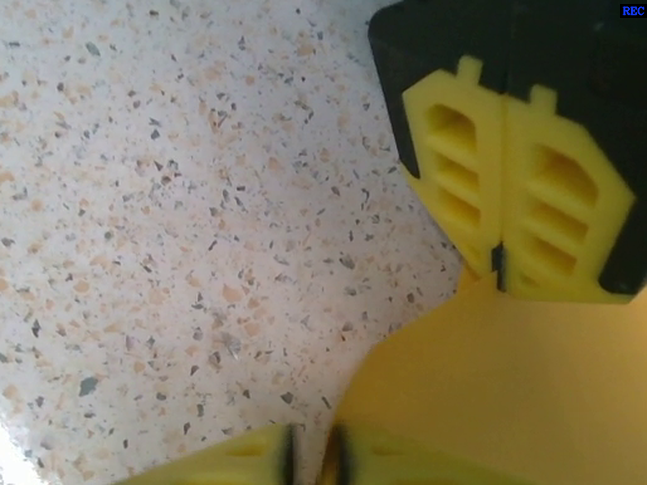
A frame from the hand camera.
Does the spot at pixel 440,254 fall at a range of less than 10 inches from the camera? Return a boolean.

True

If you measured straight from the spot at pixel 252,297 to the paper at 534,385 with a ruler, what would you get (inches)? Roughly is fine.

3

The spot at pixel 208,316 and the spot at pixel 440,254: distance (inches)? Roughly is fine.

3

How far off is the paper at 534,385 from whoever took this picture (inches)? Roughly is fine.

5

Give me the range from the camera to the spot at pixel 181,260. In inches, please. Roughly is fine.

5

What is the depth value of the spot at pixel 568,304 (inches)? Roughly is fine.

5

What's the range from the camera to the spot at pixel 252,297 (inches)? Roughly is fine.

5

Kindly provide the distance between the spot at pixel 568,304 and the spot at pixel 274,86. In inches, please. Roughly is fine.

4

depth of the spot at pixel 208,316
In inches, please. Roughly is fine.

5

